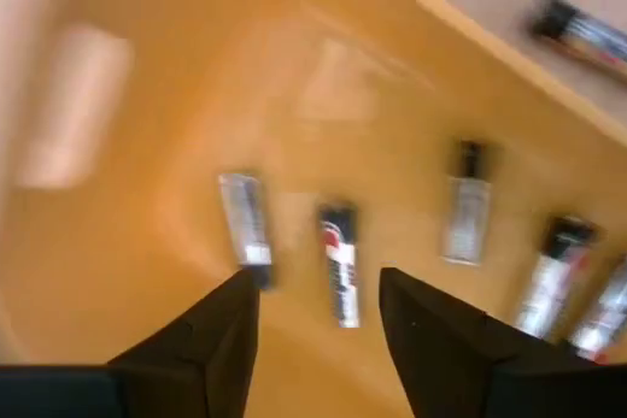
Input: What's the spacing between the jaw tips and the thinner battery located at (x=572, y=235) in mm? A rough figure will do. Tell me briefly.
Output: Distance is 93 millimeters.
